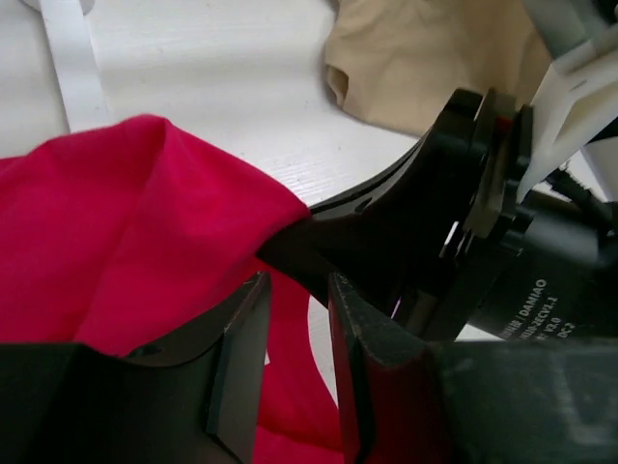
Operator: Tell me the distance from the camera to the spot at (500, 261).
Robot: 0.108 metres
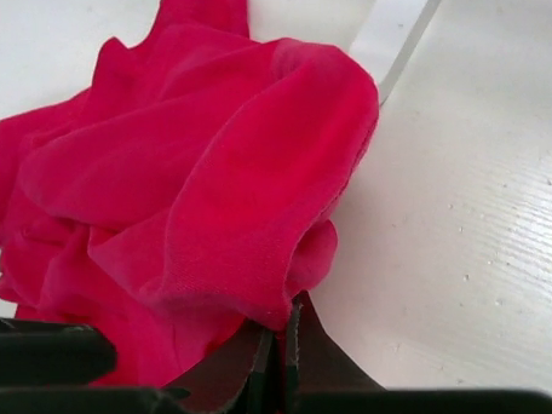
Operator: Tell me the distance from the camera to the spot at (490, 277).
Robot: 0.236 metres
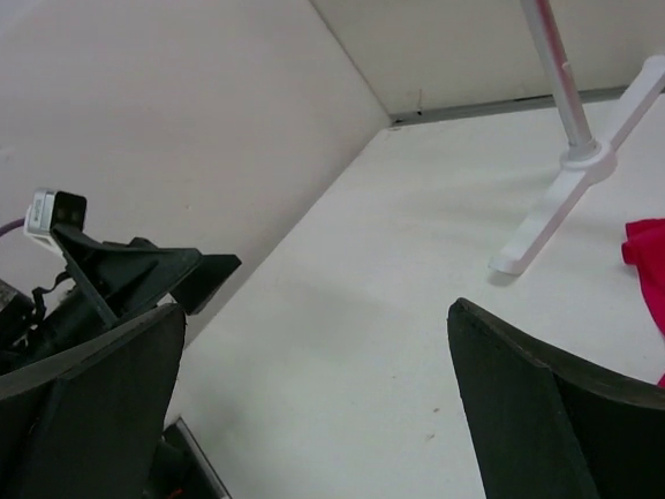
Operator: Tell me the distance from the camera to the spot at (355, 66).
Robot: 0.985 metres
